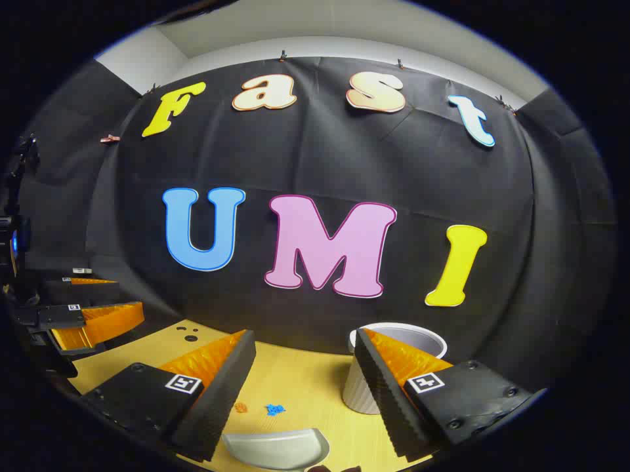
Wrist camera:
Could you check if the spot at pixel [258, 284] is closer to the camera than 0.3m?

no

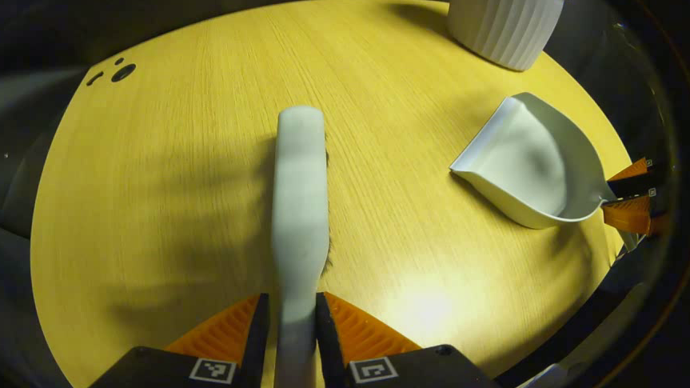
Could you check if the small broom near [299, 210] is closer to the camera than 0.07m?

no

